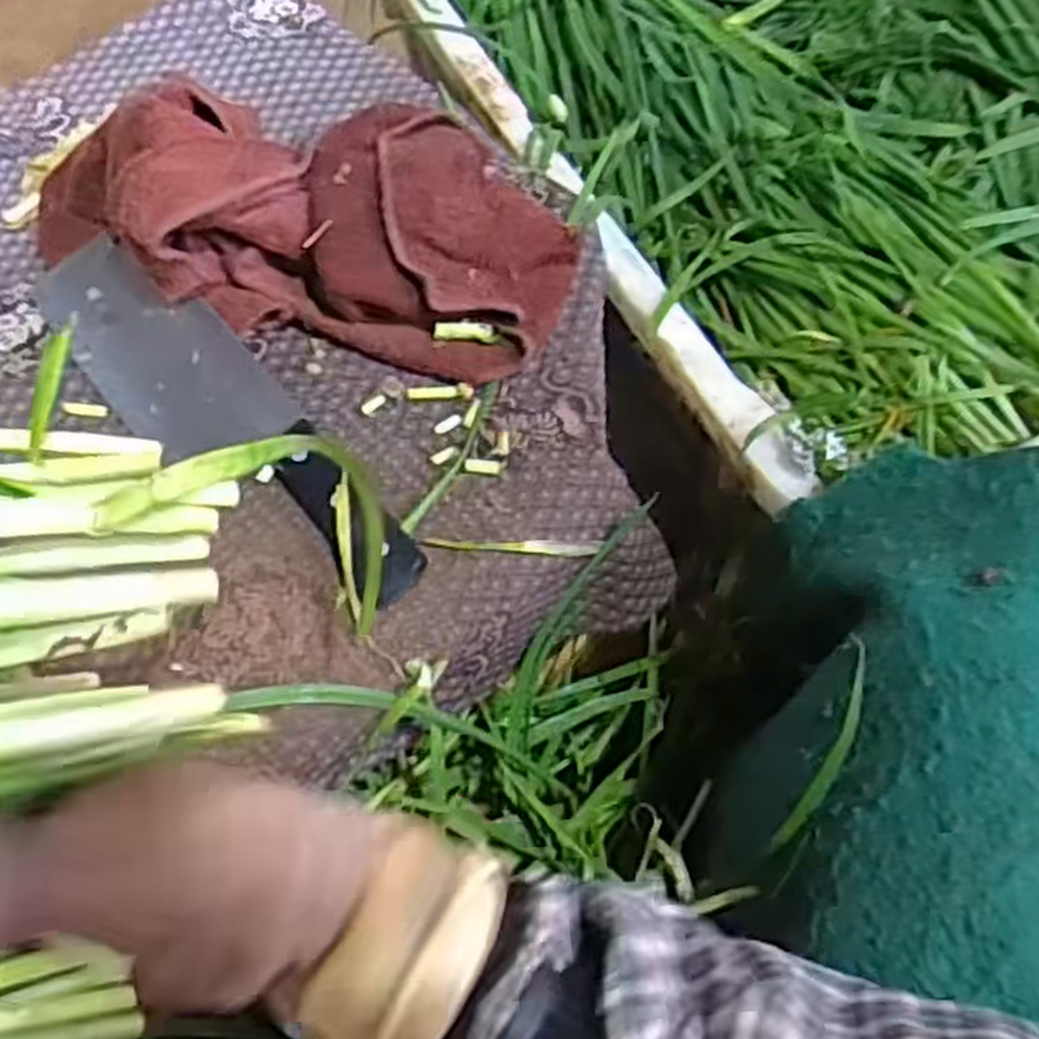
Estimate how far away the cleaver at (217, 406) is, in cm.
46.7
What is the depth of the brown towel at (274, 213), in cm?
49.0
